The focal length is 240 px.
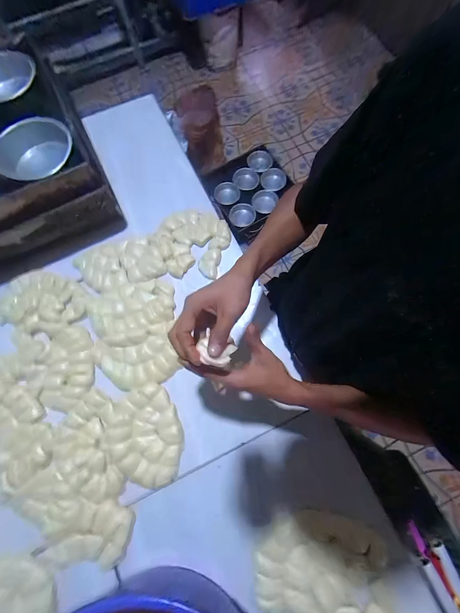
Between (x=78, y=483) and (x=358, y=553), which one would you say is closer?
(x=358, y=553)

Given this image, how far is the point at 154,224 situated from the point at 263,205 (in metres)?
0.90

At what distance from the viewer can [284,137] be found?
184.7 cm

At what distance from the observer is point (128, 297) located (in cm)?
56.9

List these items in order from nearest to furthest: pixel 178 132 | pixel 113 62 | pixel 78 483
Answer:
pixel 78 483 < pixel 178 132 < pixel 113 62

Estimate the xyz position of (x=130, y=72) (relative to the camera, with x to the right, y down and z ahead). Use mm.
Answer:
(-845, -1981, 2057)

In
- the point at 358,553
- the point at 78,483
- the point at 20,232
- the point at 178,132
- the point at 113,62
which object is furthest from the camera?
the point at 113,62

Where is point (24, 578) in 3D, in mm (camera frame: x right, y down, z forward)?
(-379, 501, 447)

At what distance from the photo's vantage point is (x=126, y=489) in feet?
1.59

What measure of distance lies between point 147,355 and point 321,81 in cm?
254.7

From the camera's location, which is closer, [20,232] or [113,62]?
[20,232]

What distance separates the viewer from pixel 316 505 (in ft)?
1.52

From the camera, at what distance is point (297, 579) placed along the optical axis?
1.395 feet

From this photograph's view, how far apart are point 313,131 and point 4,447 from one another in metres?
2.33

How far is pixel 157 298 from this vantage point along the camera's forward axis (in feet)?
1.87

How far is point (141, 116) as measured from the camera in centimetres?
62.4

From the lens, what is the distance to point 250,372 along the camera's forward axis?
0.32 metres

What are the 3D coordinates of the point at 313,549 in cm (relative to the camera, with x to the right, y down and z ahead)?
(15.2, 44.2, 44.2)

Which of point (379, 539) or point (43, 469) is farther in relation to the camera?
point (43, 469)

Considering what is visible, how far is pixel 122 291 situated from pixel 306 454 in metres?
0.53

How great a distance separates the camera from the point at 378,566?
42.2 centimetres

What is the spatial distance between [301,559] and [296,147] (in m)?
2.13

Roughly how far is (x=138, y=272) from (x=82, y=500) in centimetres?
47.7
